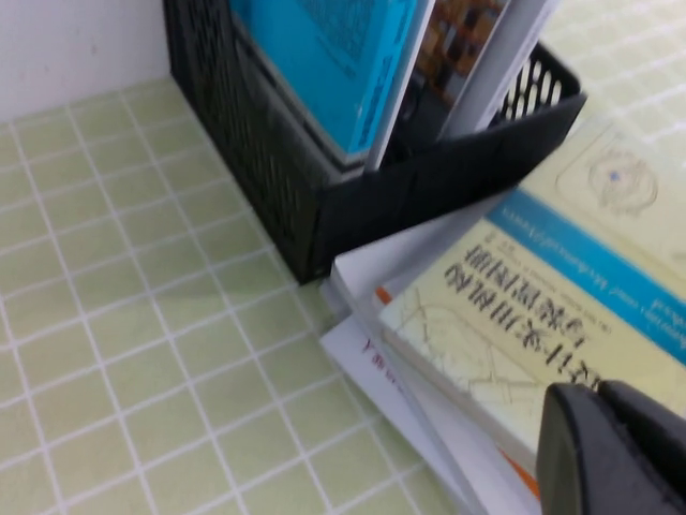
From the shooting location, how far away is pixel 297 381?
473mm

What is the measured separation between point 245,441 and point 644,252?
12.07 inches

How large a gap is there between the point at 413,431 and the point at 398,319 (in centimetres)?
7.9

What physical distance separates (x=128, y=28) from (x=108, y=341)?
0.281 meters

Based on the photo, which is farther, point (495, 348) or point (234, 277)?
point (234, 277)

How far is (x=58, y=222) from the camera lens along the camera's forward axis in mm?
530

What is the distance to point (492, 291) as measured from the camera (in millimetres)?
432

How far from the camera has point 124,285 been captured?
19.80 inches

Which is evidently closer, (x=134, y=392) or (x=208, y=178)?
(x=134, y=392)

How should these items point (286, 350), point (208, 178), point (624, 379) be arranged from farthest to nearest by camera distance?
point (208, 178)
point (286, 350)
point (624, 379)

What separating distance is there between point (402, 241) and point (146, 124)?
0.888ft

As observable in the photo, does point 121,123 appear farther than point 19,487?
Yes

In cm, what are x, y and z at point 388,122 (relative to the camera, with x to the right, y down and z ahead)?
(2.7, -8.9, 40.9)

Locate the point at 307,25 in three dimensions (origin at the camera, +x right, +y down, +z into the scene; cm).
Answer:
(-2.2, -14.2, 38.9)

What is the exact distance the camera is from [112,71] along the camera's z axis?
60.1 cm

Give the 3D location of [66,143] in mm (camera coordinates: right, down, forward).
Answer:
(-244, -107, 579)

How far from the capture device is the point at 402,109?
50.0cm

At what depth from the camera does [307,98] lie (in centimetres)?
42.9

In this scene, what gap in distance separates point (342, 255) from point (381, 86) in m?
0.149

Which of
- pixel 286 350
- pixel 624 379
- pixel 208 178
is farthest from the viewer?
pixel 208 178

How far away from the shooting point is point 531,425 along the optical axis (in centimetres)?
38.1

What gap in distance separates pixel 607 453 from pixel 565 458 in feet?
0.040

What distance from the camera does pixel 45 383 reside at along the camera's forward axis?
1.481ft
